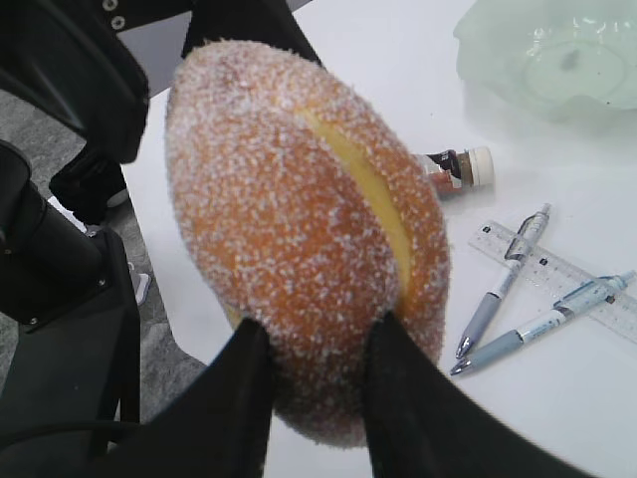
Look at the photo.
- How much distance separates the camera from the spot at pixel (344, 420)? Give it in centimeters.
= 10.9
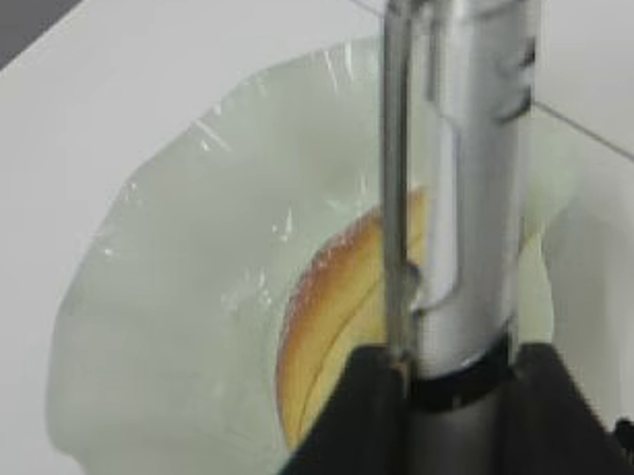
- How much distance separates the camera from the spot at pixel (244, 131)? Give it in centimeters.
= 46.6
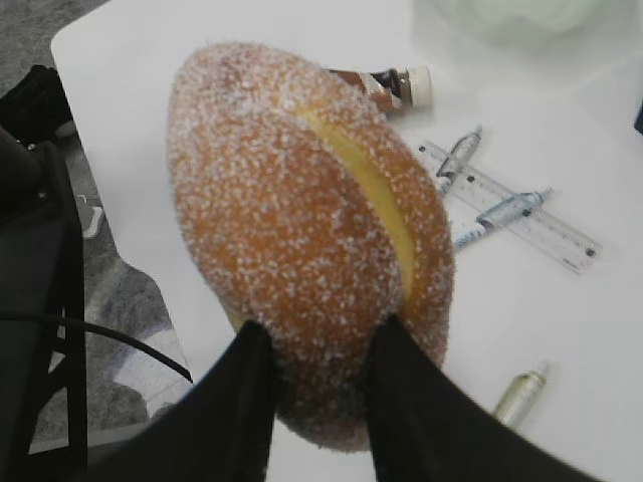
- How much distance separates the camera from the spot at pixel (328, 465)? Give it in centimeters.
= 33.3
